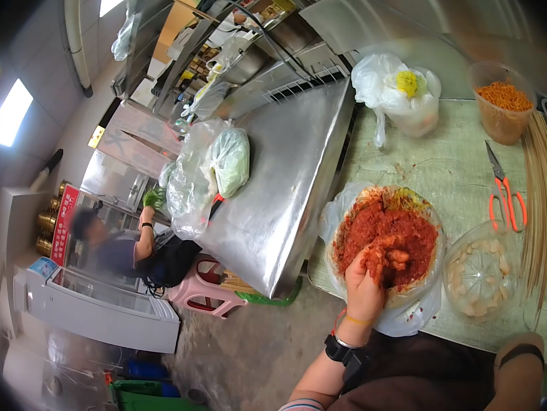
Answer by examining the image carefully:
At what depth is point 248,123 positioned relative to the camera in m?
0.81

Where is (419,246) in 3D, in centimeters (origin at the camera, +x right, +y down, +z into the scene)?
(24.2, 6.5, 28.4)

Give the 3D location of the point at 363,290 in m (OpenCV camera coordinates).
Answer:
(0.122, 0.114, 0.251)

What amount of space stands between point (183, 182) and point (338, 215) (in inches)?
19.52

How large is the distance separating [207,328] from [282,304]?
0.97m

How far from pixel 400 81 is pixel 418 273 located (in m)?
0.36

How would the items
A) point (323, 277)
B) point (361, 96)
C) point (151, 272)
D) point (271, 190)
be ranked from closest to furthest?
1. point (361, 96)
2. point (323, 277)
3. point (271, 190)
4. point (151, 272)

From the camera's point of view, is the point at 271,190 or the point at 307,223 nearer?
the point at 307,223

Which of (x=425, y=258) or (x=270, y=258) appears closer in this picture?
(x=425, y=258)

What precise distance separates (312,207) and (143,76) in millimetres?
1697

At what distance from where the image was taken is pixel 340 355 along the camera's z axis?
26.2cm

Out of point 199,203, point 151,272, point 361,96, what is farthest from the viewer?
point 151,272

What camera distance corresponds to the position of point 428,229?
0.917 ft

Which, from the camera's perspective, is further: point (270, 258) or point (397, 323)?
point (270, 258)

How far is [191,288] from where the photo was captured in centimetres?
116.4

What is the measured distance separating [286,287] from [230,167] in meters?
0.38

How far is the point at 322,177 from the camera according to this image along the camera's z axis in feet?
1.48

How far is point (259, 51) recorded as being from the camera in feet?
1.89

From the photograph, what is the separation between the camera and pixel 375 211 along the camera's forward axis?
1.177 ft

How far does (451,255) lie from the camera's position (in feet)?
0.86

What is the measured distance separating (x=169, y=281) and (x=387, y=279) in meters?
1.16

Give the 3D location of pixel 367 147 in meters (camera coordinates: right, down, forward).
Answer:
(0.246, -0.155, 0.499)

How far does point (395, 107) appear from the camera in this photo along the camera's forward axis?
334 mm
